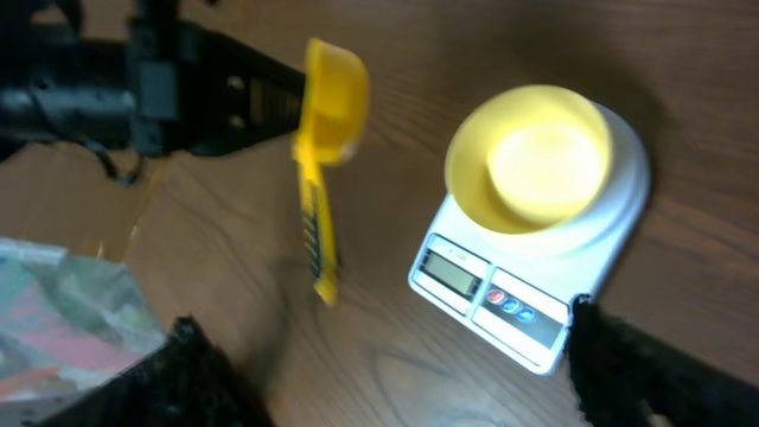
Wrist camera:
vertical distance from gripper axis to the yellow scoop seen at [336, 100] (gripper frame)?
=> 4 centimeters up
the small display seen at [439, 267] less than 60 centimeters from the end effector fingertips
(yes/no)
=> yes
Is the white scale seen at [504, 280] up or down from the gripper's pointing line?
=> down
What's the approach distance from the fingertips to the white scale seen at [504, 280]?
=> 20 centimeters
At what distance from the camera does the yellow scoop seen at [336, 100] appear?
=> 19 centimeters
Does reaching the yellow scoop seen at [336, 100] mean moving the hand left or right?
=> left
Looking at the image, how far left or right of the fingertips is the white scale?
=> 11 centimeters right
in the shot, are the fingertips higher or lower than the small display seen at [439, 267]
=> lower
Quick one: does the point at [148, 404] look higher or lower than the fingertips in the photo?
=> lower
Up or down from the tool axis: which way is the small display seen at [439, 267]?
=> down
